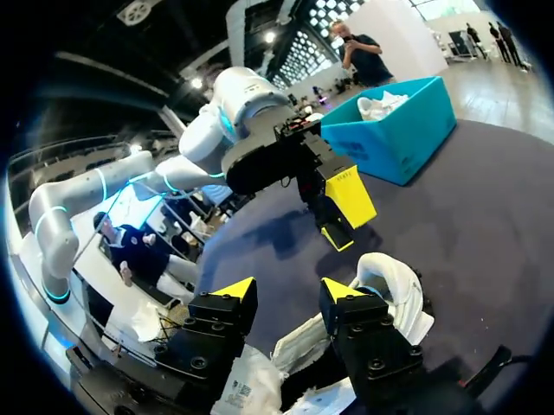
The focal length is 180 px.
[request] farther from camera: the point at <165, 117> than the shoe at <394, 286>? (yes/no)
[reply] Yes
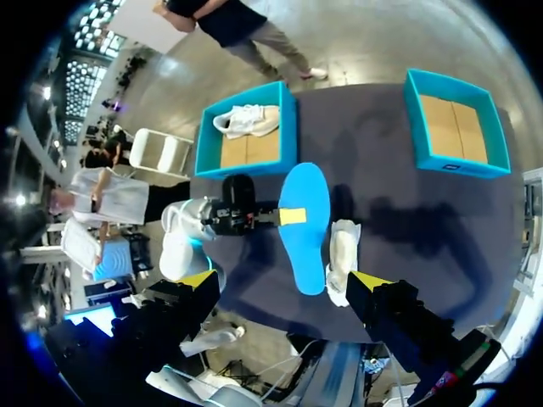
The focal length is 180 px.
[request] farther from camera: the insole at <305, 224> than the point at <193, 79>? (yes/no)
[reply] No
